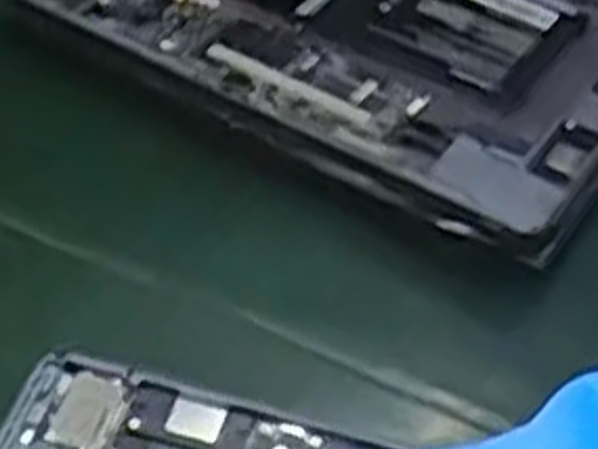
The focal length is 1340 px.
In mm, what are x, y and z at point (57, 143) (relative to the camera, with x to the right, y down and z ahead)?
(-96, -32, 534)

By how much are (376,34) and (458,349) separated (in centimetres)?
14.9

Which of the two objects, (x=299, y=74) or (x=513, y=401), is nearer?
(x=513, y=401)

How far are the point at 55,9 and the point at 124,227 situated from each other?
0.343ft

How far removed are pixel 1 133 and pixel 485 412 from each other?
0.223 m

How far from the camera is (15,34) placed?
0.570 meters

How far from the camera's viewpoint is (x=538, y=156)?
20.67 inches

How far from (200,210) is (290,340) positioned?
64 mm

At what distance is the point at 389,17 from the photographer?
576 mm

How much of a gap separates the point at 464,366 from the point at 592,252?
68 mm

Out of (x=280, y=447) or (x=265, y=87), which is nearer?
(x=280, y=447)

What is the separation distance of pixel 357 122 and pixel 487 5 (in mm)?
101

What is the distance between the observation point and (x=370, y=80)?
0.541 meters

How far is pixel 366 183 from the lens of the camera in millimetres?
505

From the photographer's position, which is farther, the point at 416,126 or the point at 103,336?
the point at 416,126

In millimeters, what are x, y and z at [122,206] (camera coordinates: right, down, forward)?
(-68, -7, 514)

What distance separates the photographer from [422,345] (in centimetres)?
49.4

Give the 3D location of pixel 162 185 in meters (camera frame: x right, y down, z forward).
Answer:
(-0.053, -0.015, 0.519)

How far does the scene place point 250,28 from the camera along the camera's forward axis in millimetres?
556

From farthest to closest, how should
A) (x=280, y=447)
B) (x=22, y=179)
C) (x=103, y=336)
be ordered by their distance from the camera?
1. (x=22, y=179)
2. (x=103, y=336)
3. (x=280, y=447)

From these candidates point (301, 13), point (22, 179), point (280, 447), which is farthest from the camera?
point (301, 13)

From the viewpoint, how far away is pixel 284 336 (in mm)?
488

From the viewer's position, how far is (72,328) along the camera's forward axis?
47.5cm
